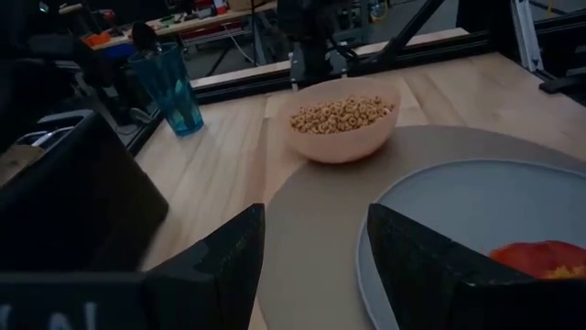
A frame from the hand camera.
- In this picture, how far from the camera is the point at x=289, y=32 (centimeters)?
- 57.9 centimeters
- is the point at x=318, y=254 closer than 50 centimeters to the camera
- yes
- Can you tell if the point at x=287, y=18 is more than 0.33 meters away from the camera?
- yes
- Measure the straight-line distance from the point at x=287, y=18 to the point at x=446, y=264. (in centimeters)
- 58.3 centimeters
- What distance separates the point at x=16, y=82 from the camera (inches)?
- 9.1 inches
